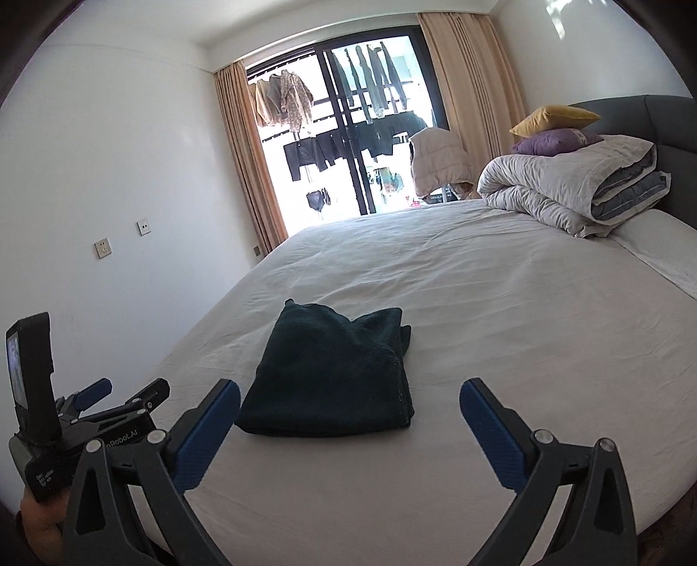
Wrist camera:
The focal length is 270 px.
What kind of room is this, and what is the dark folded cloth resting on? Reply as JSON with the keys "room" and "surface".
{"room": "bedroom", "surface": "bed"}

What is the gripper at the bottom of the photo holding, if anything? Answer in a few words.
Nothing, its jaws are open

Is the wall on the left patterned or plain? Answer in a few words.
Plain white

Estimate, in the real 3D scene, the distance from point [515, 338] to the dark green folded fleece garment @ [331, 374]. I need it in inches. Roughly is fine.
Around 13 inches

